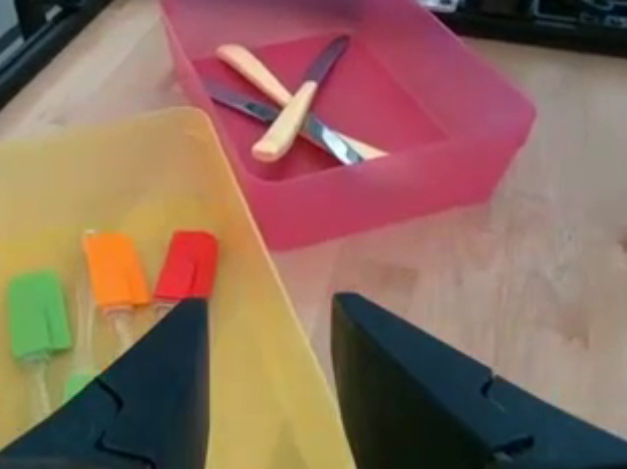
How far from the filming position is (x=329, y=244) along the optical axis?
42.8 centimetres

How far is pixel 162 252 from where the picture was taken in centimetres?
41.0

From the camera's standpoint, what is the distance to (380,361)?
0.280ft

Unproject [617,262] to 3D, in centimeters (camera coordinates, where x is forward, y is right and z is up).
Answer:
(43.6, 18.3, -1.6)

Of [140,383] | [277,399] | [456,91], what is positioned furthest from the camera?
[456,91]

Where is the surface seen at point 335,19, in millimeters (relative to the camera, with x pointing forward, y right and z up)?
(633, 20, 208)

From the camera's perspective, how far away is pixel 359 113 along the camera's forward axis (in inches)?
21.23

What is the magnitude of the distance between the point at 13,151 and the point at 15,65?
18.8 cm

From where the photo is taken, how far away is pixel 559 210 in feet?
1.539

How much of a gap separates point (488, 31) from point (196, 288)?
15.94 inches

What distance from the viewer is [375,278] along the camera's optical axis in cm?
40.7

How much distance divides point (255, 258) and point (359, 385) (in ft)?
0.863

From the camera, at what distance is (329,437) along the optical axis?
0.928 ft

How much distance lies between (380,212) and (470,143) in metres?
0.069

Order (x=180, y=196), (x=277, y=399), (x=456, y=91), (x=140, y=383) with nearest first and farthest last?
(x=140, y=383)
(x=277, y=399)
(x=180, y=196)
(x=456, y=91)

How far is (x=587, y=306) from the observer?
40.8cm

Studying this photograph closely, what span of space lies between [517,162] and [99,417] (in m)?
0.480

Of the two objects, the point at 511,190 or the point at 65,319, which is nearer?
the point at 65,319

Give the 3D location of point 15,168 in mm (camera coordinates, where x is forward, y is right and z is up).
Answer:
(387, -188, 42)

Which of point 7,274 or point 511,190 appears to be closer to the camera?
point 7,274

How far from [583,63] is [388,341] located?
592 mm

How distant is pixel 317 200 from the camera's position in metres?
0.397

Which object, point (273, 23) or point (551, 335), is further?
point (273, 23)
